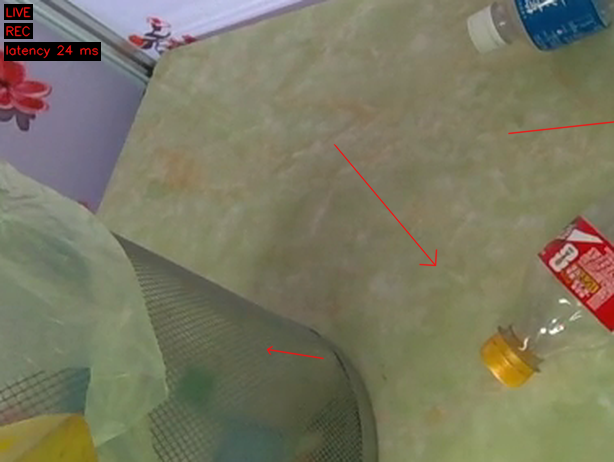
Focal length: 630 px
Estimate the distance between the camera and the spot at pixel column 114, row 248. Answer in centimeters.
26.9 cm
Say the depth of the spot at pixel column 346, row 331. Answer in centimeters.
47.9 cm
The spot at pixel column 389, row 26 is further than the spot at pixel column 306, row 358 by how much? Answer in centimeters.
17.5 cm
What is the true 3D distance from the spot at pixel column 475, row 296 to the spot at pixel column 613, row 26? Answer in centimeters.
21.2 cm
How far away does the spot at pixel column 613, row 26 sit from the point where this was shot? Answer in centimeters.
41.4 cm
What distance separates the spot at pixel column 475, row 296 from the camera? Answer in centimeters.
41.4 cm
